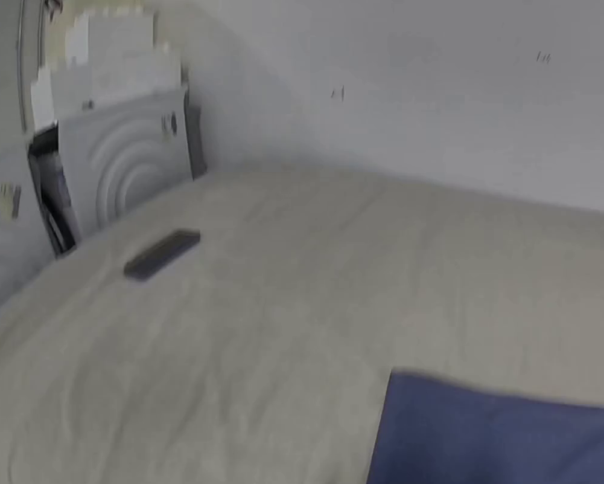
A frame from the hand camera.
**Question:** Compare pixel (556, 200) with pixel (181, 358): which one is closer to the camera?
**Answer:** pixel (181, 358)

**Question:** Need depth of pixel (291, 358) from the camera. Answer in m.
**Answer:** 0.389

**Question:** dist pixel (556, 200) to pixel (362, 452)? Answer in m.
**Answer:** 1.073

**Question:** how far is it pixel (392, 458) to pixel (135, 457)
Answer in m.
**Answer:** 0.267

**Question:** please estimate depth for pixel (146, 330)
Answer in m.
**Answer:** 0.476

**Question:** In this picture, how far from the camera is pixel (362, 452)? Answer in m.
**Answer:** 0.267

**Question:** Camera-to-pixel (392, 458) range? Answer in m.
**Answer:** 0.254

